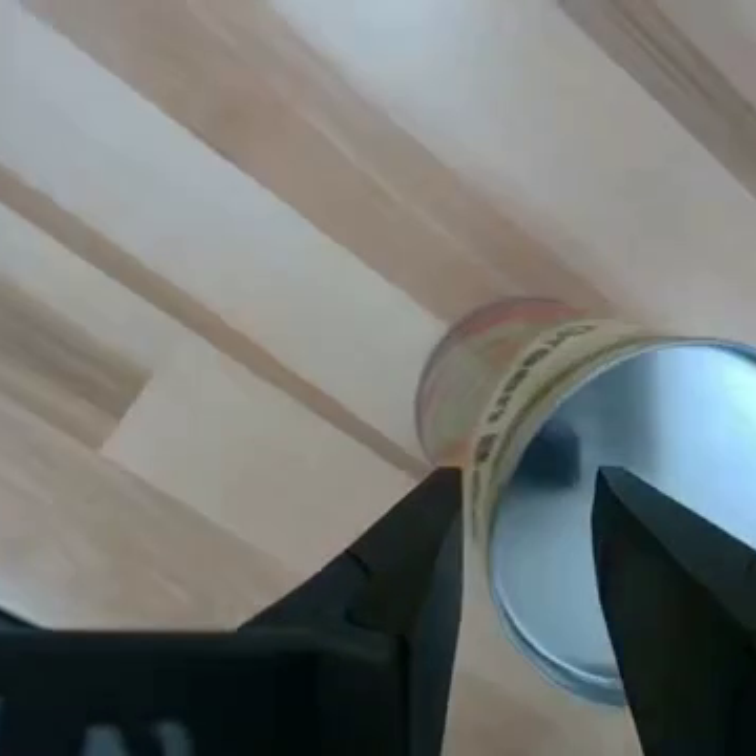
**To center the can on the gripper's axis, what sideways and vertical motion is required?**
In the plane normal to the approach direction, the tool must move to align with the can by 0.5 cm right and 1.7 cm up.

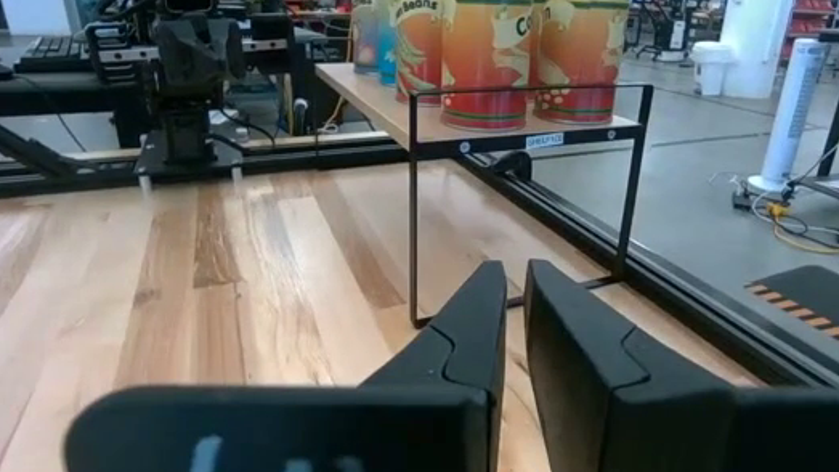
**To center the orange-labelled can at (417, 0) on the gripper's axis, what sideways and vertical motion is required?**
In the plane normal to the approach direction, the tool must move to align with the orange-labelled can at (417, 0) by 5.1 cm left and 5.5 cm up.

